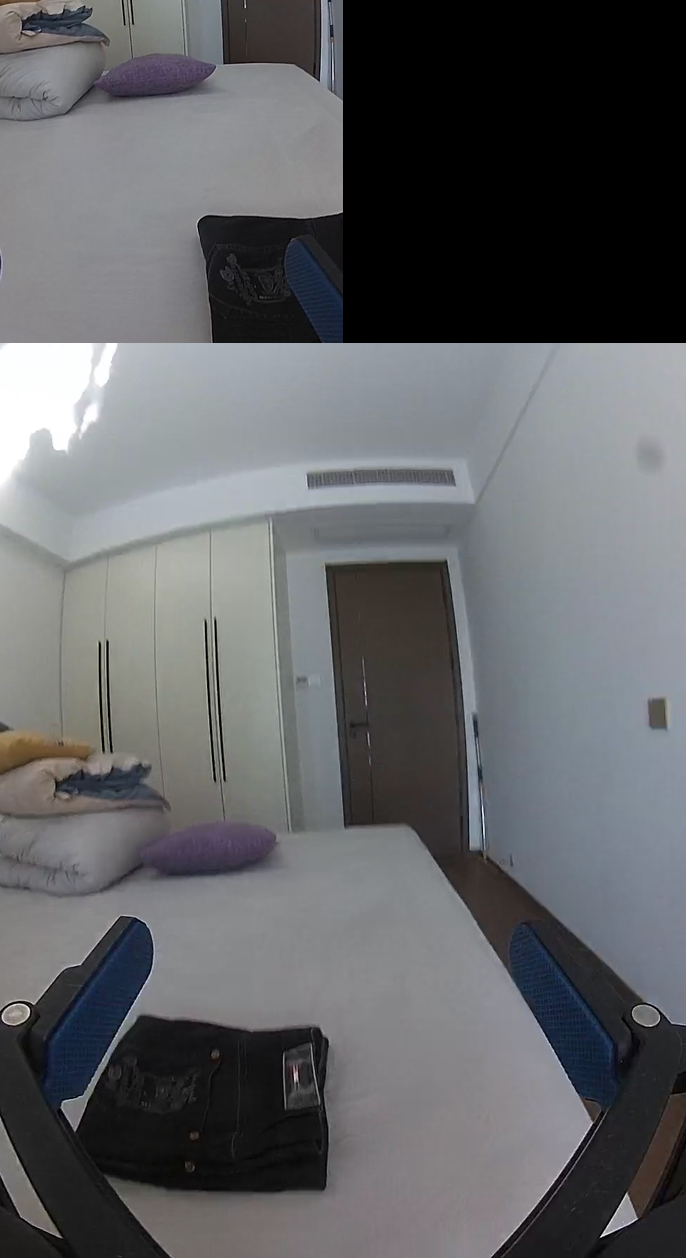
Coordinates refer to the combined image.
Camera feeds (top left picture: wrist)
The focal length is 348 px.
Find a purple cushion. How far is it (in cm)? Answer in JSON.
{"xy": [155, 74], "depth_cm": 114.7}
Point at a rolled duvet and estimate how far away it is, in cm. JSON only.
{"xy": [12, 79], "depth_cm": 101.7}
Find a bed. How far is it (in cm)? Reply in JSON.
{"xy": [119, 175], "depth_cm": 70.8}
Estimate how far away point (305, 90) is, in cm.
112.9
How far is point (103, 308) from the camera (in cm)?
38.7
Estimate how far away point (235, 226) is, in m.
0.486
